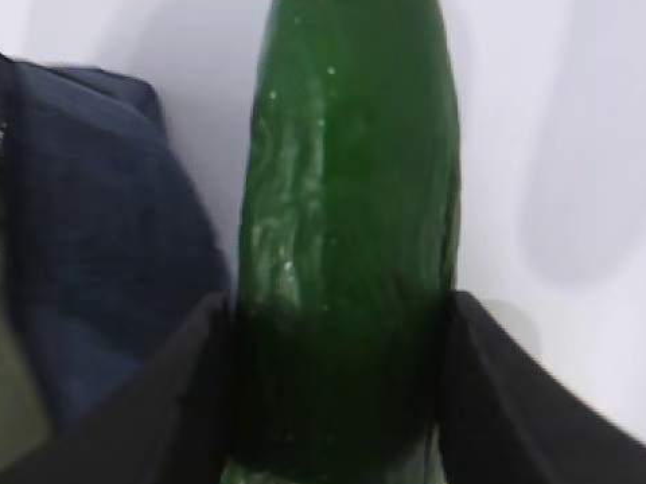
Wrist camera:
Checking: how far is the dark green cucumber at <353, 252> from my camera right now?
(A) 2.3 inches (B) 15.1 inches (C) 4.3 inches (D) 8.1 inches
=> C
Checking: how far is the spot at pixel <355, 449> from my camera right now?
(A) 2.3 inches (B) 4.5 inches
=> B
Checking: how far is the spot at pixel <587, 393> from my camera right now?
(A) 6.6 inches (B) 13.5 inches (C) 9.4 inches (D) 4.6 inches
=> C
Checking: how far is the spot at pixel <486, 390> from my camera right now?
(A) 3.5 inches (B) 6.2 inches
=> A
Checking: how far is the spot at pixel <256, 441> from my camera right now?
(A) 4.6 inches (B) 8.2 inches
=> A
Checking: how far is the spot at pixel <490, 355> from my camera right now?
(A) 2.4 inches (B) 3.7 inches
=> B
